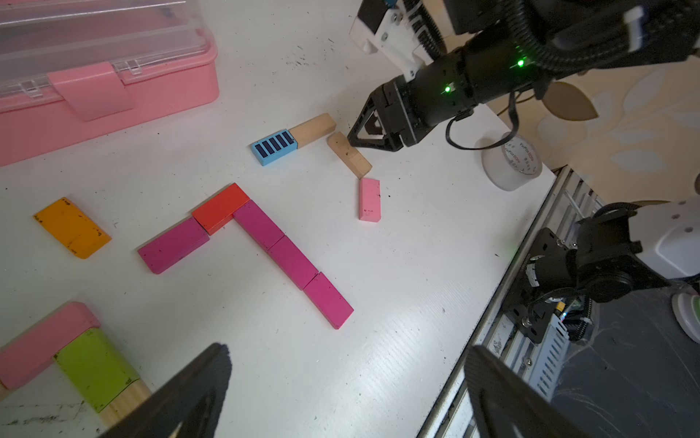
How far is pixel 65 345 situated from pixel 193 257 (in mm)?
113

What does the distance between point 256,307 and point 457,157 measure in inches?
16.00

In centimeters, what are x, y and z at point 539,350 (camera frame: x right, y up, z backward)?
(27.6, -18.0, -35.3)

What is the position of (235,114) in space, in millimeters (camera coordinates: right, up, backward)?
(-165, 141, -353)

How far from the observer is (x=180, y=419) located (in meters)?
0.068

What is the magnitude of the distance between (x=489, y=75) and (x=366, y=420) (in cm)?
34.7

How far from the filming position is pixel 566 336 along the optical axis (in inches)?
14.79

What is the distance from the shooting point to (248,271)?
0.284 m

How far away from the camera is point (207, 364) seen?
8.1 cm

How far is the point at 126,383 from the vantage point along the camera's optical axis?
21.1cm

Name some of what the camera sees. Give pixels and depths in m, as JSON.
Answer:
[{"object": "lime green block", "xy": [94, 368], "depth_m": 0.209}, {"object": "magenta block", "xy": [172, 245], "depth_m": 0.261}, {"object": "orange block", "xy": [72, 227], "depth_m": 0.240}]

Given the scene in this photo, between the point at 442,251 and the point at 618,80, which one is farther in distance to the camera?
the point at 618,80

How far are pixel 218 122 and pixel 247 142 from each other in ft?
0.154

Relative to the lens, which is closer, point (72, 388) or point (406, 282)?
point (72, 388)

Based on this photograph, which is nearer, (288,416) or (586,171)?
(288,416)

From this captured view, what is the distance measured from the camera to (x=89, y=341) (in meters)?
0.214

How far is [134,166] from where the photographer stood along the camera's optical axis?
289mm

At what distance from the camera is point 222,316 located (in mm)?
261
